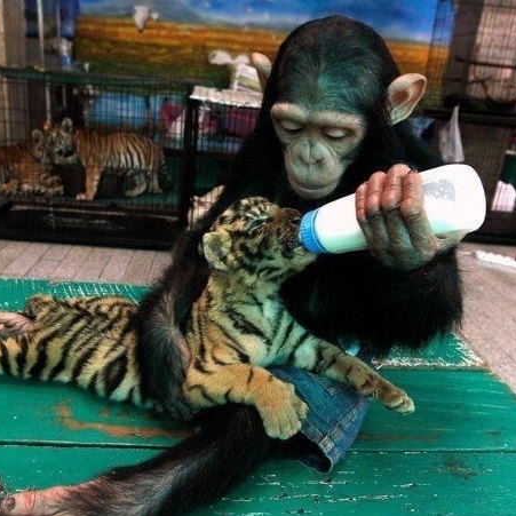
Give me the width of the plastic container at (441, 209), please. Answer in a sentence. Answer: It's about 67 mm across.
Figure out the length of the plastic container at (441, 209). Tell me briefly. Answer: 208 mm, roughly.
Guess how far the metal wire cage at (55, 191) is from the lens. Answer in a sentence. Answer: The depth is 2403 mm.
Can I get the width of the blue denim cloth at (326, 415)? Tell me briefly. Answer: Close to 116 mm.
